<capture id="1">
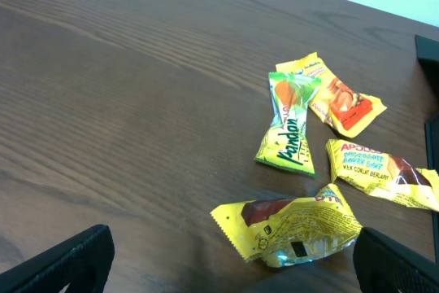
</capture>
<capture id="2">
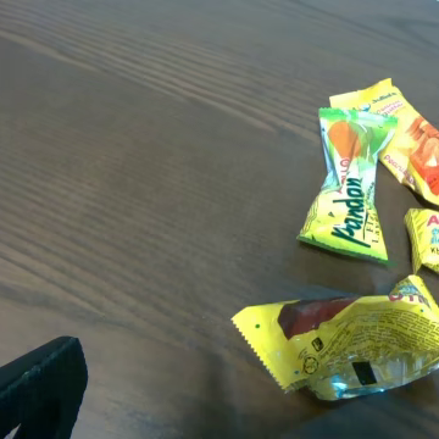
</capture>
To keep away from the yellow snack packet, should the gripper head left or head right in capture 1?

left

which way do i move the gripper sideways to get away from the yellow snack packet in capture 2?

left

